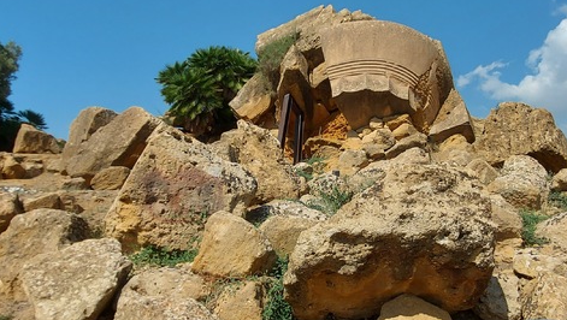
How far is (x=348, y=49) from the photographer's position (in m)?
10.9

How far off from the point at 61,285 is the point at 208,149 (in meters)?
2.05

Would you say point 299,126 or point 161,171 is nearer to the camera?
point 161,171

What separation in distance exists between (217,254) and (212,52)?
1288cm

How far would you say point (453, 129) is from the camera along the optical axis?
34.0ft

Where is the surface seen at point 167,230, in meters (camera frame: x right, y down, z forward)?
(-1.09, 0.68, 4.69)

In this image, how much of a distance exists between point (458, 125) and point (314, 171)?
11.2 ft

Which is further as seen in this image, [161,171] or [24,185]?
[24,185]

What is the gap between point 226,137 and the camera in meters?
9.66

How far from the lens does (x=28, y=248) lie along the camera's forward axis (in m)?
4.88

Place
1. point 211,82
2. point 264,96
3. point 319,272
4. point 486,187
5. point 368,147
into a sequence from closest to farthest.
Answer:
point 319,272
point 486,187
point 368,147
point 264,96
point 211,82

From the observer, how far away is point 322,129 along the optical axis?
11.9 metres

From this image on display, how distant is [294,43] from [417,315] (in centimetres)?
942

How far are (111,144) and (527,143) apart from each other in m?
7.67

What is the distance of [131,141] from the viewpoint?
8935 millimetres

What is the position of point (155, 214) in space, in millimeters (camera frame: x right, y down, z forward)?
(-1210, 532, 4744)

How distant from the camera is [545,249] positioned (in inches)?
166

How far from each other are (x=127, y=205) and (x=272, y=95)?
8625 millimetres

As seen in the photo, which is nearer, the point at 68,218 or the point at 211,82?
the point at 68,218

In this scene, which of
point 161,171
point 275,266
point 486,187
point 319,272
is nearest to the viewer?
point 319,272

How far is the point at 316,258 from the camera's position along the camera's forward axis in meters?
3.29

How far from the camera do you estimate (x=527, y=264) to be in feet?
13.1

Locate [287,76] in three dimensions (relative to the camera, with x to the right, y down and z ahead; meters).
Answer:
(0.13, -1.97, 11.39)
